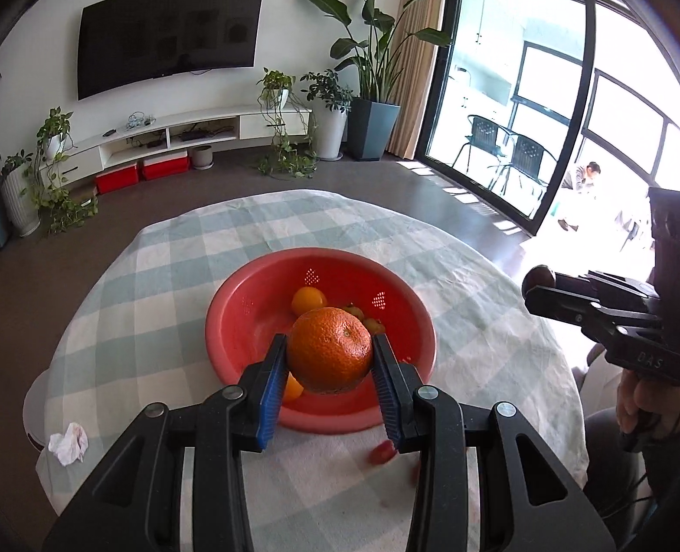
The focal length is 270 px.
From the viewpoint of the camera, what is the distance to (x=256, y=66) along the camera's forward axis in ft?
4.90

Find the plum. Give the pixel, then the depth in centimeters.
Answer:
(539, 275), 14.5 centimeters

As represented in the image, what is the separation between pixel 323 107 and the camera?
5.668 ft

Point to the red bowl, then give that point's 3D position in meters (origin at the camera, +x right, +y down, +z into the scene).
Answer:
(250,343), at (-0.086, 0.065, 0.243)

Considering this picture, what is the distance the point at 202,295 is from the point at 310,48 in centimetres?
223.5

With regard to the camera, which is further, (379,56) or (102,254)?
(379,56)

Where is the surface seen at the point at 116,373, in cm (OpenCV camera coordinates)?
(-22.2, 9.9, 18.3)

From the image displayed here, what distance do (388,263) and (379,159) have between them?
2176 millimetres

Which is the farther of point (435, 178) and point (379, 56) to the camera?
point (435, 178)

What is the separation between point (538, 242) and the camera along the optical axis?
1.68 meters

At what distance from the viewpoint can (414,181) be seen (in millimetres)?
2023

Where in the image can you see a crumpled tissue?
[69, 443]

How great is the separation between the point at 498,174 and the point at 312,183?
5.772 ft

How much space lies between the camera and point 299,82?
1.69 meters

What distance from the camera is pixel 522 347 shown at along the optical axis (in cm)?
29.6

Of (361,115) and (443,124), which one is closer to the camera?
(361,115)

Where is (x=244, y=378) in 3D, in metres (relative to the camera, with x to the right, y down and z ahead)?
(-0.035, 0.039, 0.090)

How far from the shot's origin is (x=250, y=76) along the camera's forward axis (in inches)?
60.50

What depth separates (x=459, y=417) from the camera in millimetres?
66

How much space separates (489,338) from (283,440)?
27.2 cm
